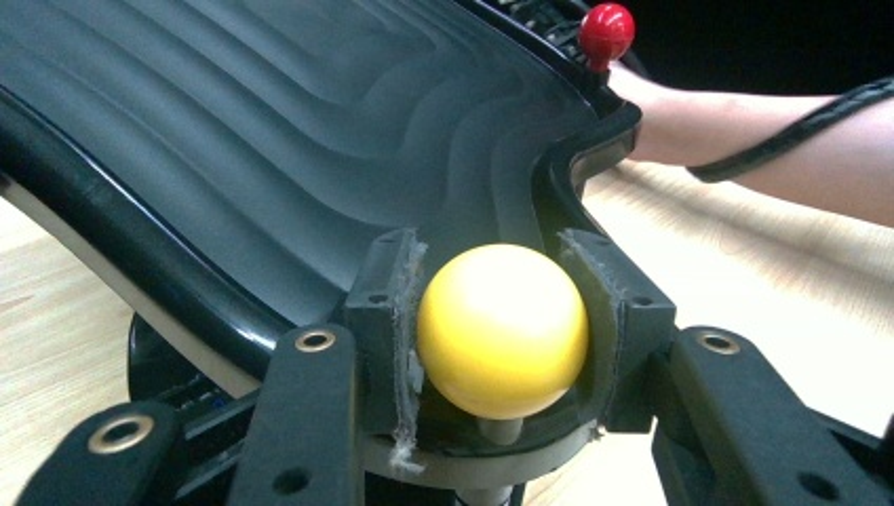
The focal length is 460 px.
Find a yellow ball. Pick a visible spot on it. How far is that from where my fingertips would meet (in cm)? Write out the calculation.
Where the fingertips would meet: pixel (486, 284), depth ~ 11.4 cm
Yellow ball: pixel (500, 344), depth ~ 8.0 cm
Ahead = object depth - fingertip depth = 8.0 - 11.4 = -3.4 cm
Right of the fingertips ~ 0.0 cm
Down from the fingertips ~ 0.8 cm
Total distance = sqrt(ahead**2 + right**2 + down**2) = sqrt((-3.4)**2 + 0.0**2 + 0.8**2) = 3.5 cm
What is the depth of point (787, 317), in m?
0.285
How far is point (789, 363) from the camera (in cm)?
25.5
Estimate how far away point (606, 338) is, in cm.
7.9
